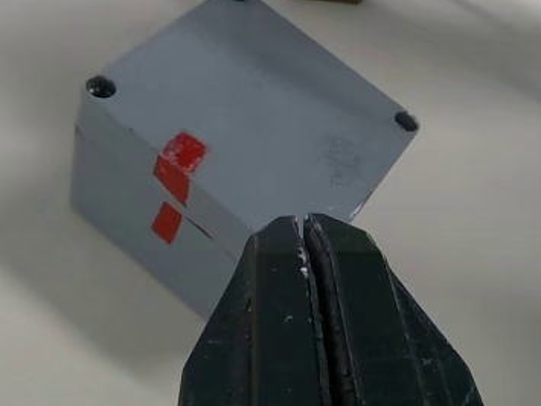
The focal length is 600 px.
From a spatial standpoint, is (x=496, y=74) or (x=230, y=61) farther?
(x=496, y=74)

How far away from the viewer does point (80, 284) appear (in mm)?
172

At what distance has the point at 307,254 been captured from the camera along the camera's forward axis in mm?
78

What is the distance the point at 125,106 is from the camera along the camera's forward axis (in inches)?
5.96

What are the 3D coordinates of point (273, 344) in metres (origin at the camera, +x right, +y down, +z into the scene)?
(0.000, 0.015, 0.064)

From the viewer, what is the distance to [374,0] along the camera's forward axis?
0.31 meters

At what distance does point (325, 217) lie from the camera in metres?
0.09

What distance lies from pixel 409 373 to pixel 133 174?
11.1 centimetres

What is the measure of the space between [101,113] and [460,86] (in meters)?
0.20

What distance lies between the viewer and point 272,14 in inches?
7.49

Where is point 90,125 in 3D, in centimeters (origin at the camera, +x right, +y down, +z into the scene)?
(-4.7, -2.0, 15.4)

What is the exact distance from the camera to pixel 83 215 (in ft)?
0.60

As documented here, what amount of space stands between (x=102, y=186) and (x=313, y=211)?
0.197ft

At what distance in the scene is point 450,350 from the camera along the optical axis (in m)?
0.07

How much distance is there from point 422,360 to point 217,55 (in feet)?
0.42

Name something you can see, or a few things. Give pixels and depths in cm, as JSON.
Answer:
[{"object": "lid", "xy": [261, 106], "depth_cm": 16.9}]

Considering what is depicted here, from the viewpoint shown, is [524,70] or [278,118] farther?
[524,70]

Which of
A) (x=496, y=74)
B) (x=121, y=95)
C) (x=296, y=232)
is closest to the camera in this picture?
(x=296, y=232)
